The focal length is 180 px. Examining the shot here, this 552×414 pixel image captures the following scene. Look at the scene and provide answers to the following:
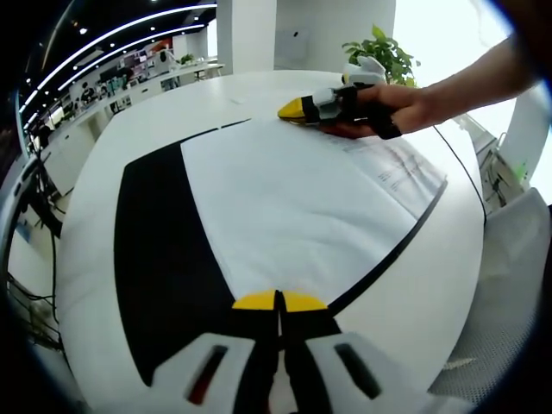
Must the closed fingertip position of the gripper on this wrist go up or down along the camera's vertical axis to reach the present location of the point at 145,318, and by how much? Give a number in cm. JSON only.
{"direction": "down", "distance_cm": 3.1}

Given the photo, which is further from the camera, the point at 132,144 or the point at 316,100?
the point at 132,144

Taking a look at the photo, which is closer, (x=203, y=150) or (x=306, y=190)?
(x=306, y=190)

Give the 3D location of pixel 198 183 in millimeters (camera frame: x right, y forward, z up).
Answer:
(-91, 195, 28)

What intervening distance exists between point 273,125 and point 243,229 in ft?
0.665

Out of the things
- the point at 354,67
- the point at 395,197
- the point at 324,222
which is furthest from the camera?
the point at 354,67

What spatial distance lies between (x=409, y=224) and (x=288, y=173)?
147 millimetres

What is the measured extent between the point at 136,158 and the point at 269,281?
0.991ft

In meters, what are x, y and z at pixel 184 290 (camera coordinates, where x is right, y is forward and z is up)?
(-0.073, 0.117, -0.065)

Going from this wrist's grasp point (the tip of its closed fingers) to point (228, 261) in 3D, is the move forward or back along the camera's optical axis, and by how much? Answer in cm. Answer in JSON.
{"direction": "forward", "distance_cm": 2.0}

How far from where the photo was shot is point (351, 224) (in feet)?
0.519

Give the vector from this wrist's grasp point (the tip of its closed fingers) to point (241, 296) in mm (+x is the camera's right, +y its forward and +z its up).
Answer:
(-30, 3, -5)

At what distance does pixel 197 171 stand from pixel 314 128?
0.192 meters

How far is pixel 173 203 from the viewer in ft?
0.571

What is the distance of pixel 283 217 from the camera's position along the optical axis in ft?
0.537

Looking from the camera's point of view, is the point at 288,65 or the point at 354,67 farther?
the point at 288,65

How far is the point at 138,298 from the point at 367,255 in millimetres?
201

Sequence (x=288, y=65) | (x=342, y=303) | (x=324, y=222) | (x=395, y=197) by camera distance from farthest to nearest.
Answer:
(x=288, y=65)
(x=395, y=197)
(x=324, y=222)
(x=342, y=303)

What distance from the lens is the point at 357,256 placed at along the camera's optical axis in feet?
0.453

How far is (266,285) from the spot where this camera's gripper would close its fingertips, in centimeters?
1.5

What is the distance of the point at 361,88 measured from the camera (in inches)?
7.78

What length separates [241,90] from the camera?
0.487 metres

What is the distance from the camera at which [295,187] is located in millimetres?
188

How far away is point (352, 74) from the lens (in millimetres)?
203

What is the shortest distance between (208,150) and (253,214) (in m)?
0.138

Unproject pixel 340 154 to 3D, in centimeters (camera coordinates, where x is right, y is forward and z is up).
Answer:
(8.4, 22.9, 7.1)

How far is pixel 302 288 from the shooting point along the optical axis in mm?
123
